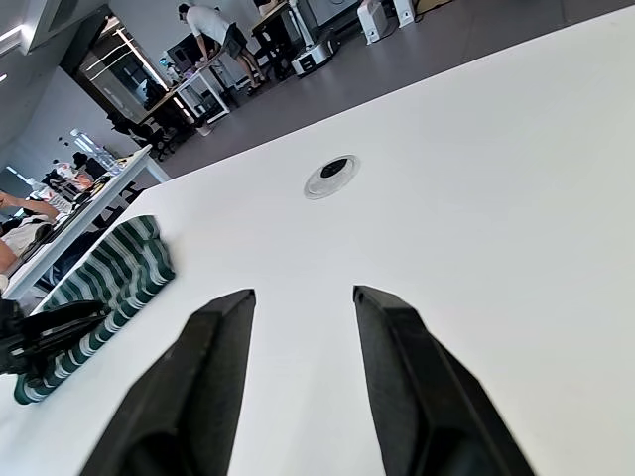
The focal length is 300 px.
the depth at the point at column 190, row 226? Roughly 460 mm.
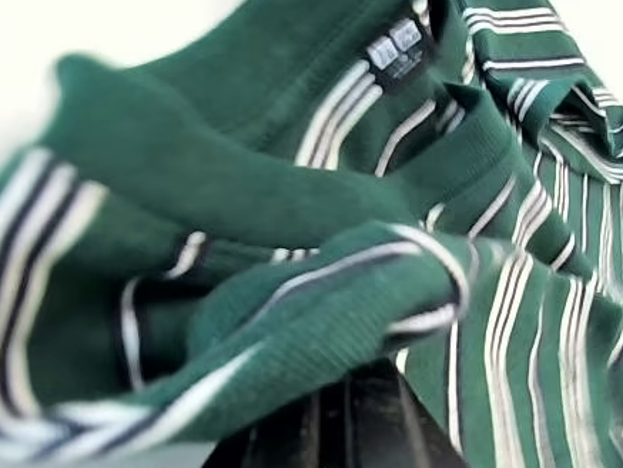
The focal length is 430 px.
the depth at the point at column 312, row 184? Roughly 108 mm.
